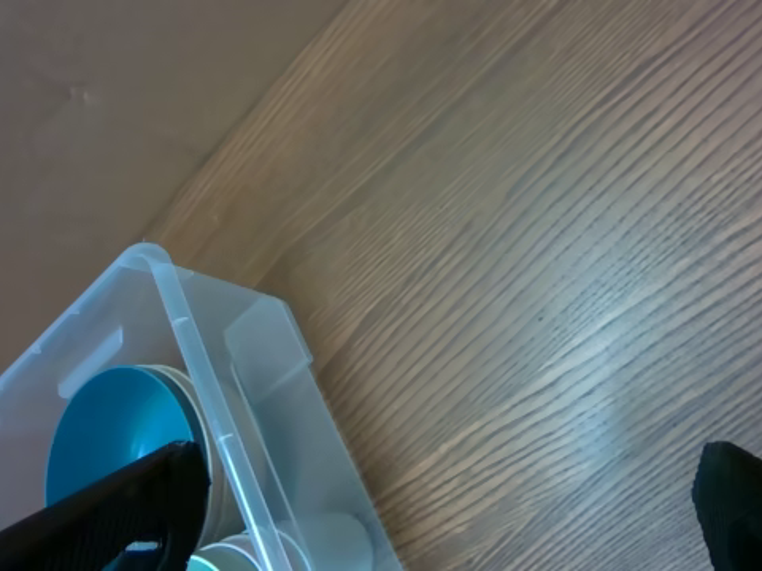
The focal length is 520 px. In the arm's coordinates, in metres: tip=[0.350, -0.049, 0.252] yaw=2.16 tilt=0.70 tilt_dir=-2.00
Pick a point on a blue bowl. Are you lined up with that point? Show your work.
Blue bowl: at (127, 414)
Going straight down, the gripper lands at: (607, 394)
Offset right in the picture ≈ -0.383 m
Offset up in the picture ≈ -0.028 m
Picture right, in the arm's axes = (cos(yaw), sin(yaw)) = (cos(2.16), sin(2.16)) = (-0.556, 0.831)
Picture up, in the arm's axes = (-sin(yaw), cos(yaw)) = (-0.831, -0.556)
Move = offset right × picture right + offset up × picture up = -0.383 × (-0.556, 0.831) + (-0.028) × (-0.831, -0.556) = (0.236, -0.303) m
Goal = tip + move = (0.350, -0.049) + (0.236, -0.303) = (0.586, -0.352) m
Distance to move = √(0.236² + (-0.303)²) = 0.384 m
Lined up (within 0.02 m)? 0.384 ≥ 0.02, so no
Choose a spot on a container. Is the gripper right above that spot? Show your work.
Container: at (181, 300)
Going straight down, the gripper lands at: (607, 394)
Offset right in the picture ≈ -0.245 m
Offset up in the picture ≈ 0.057 m
Picture right, in the arm's axes = (cos(yaw), sin(yaw)) = (cos(2.16), sin(2.16)) = (-0.556, 0.831)
Picture up, in the arm's axes = (-sin(yaw), cos(yaw)) = (-0.831, -0.556)
Move = offset right × picture right + offset up × picture up = -0.245 × (-0.556, 0.831) + 0.057 × (-0.831, -0.556) = (0.089, -0.235) m
Goal = tip + move = (0.350, -0.049) + (0.089, -0.235) = (0.439, -0.284) m
Distance to move = √(0.089² + (-0.235)²) = 0.251 m
Lined up (within 0.02 m)? 0.251 ≥ 0.02, so no
